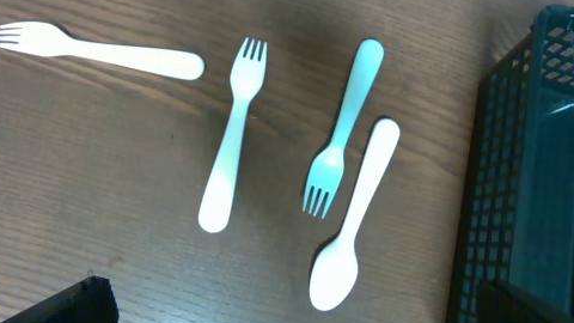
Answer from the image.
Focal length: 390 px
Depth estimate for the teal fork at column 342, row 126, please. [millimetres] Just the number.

316

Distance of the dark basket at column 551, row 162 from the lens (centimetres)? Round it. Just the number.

33

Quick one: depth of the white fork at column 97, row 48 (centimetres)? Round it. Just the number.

31

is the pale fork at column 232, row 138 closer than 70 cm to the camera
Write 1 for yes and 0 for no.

1

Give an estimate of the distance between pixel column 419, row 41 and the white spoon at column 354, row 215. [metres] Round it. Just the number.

0.17

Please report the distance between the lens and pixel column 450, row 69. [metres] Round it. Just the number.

0.34

